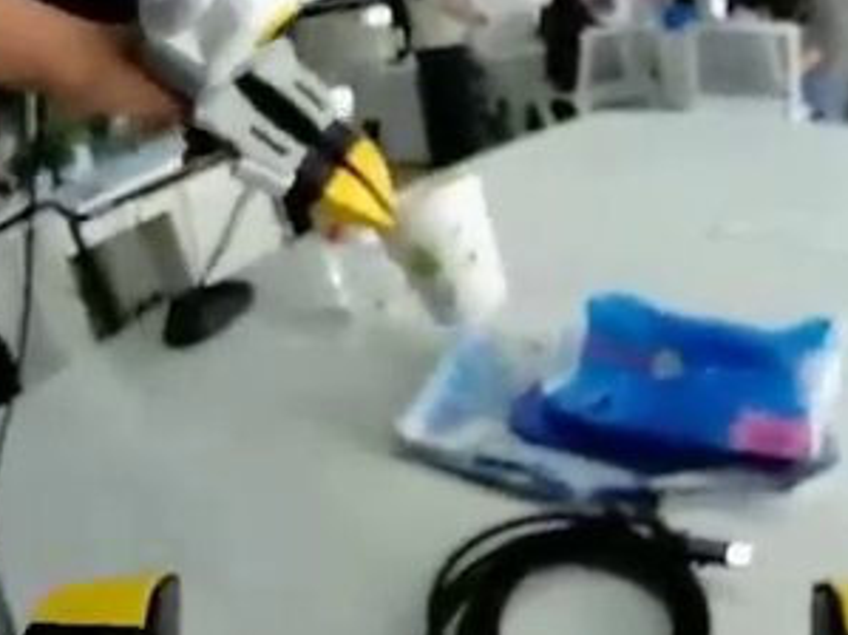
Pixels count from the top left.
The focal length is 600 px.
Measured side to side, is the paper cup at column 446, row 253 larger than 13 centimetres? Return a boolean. false
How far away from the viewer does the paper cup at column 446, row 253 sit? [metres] 0.357 metres
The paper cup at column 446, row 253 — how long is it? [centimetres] 9.2 centimetres
